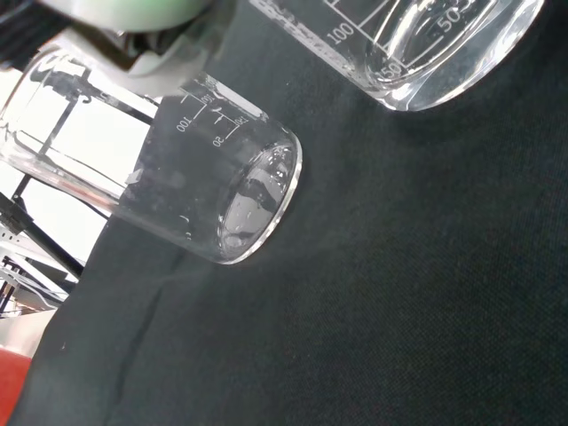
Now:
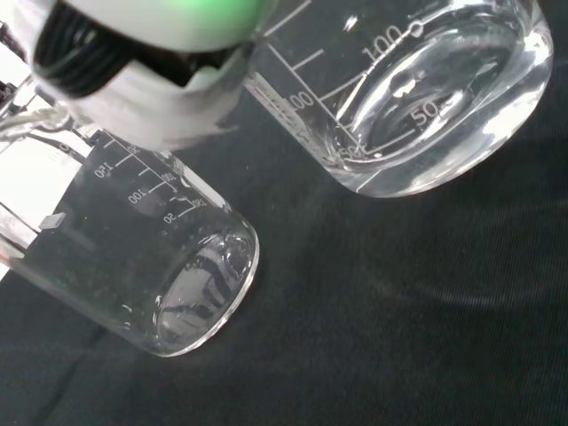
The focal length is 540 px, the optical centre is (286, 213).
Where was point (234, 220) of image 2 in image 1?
[276, 130]
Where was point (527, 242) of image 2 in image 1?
[547, 68]
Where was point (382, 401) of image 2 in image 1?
[414, 248]
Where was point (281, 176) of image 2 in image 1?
[318, 82]
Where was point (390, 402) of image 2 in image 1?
[421, 247]
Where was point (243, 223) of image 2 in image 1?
[283, 130]
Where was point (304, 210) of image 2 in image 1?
[340, 106]
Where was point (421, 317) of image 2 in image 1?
[447, 166]
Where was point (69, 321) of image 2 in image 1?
[152, 257]
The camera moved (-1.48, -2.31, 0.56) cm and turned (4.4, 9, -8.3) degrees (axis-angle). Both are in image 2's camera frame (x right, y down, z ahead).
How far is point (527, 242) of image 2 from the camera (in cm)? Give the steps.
In image 1: (547, 68)
Lens distortion: small
With the camera's turn undone = (547, 68) rotated by (-4.4, -9, 8.3) degrees = (460, 149)
Parallax in y = 149 - 242 = -93 px
Pixels from centre = 149 - 213 = -64 px
Depth = (focal length · move down - pixels from centre · move ahead) / parallax = (540 · (-2.31) - (-64) · 0.56) / (-93) = (-1247.4 - (-35.84)) / (-93) = -1211.56 / (-93) = 13.0 cm
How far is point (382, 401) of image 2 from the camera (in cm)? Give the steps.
In image 1: (414, 248)
Lens distortion: small
With the camera's turn undone = (414, 248) rotated by (-4.4, -9, 8.3) degrees = (319, 300)
Parallax in y = 300 - 401 = -101 px
Pixels from centre = 300 - 213 = 87 px
Depth = (focal length · move down - pixels from centre · move ahead) / parallax = (540 · (-2.31) - 87 · 0.56) / (-101) = (-1247.4 - 48.72) / (-101) = -1296.12 / (-101) = 12.8 cm
